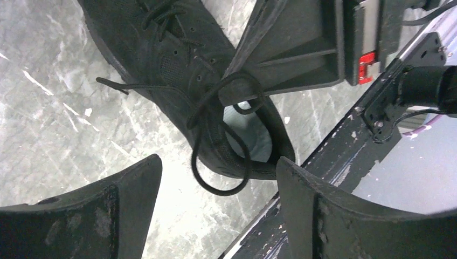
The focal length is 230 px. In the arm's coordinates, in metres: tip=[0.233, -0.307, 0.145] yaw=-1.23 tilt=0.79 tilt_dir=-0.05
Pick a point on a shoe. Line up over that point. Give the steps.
Shoe: pixel (160, 40)
Where the gripper would land: (196, 139)
Offset right in the picture ≈ -0.028 m
Offset up in the picture ≈ 0.080 m
Picture right, in the arm's axes = (cos(yaw), sin(yaw)) = (cos(-1.23), sin(-1.23)) = (0.334, -0.942)
Picture up, in the arm's axes = (-sin(yaw), cos(yaw)) = (0.942, 0.334)
Move = offset right × picture right + offset up × picture up = -0.028 × (0.334, -0.942) + 0.080 × (0.942, 0.334) = (0.066, 0.053) m
Goal = tip + move = (0.233, -0.307) + (0.066, 0.053) = (0.299, -0.254) m
Length of the move = √(0.066² + 0.053²) = 0.085 m
Lined up to begin with (within 0.02 m)? 0.085 ≥ 0.02, so no
